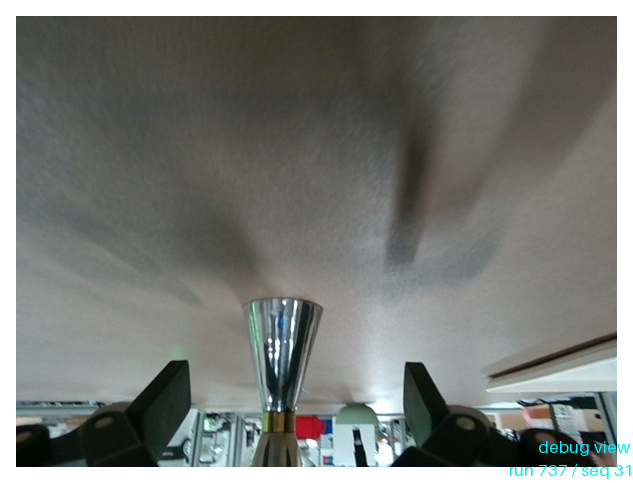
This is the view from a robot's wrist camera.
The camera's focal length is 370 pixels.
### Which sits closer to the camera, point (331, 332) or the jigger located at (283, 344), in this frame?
Of the two, point (331, 332) and the jigger located at (283, 344), the one nearest the camera is the jigger located at (283, 344).

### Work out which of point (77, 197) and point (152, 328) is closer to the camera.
For point (77, 197) versus point (152, 328), closer to the camera is point (77, 197).

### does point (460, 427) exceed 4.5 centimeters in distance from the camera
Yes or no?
yes

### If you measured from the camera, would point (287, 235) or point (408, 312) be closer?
Between point (287, 235) and point (408, 312), the one more in the foreground is point (287, 235).

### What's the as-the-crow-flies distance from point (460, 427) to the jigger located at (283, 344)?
Taking depth into account, point (460, 427) and the jigger located at (283, 344) are 8.9 centimeters apart.

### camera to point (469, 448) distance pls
The camera sees point (469, 448) at a depth of 9.4 centimeters.

